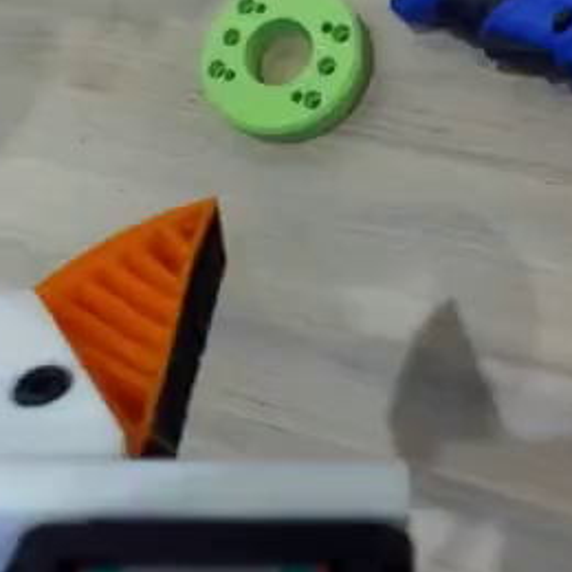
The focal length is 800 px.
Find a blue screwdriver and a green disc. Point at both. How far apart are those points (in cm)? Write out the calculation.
Blue screwdriver: pixel (559, 25), depth: about 37.1 cm
Green disc: pixel (291, 111), depth: about 40.8 cm
Difference across the image: about 13.4 cm
Depth difference = 40.8 - 37.1 = 3.7 cm
Distance = sqrt(difference across the image^2 + depth difference^2) = sqrt(13.4^2 + 3.7^2) = 13.9 cm
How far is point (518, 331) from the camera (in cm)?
37.5
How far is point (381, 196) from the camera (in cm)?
40.7
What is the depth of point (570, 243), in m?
0.381
